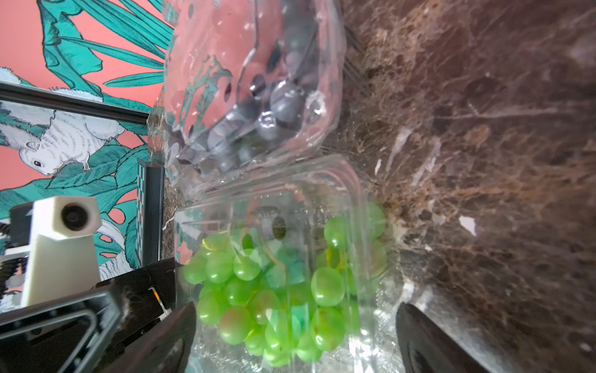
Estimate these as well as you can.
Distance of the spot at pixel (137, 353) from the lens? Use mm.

63mm

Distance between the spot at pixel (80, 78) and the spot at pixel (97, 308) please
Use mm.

661mm

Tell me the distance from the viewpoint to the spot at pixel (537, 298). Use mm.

82mm

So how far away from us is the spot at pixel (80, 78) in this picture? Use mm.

509mm

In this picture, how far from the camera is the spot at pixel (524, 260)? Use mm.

85mm

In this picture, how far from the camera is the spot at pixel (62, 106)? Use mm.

562mm

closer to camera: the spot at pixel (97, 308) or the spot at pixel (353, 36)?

the spot at pixel (97, 308)

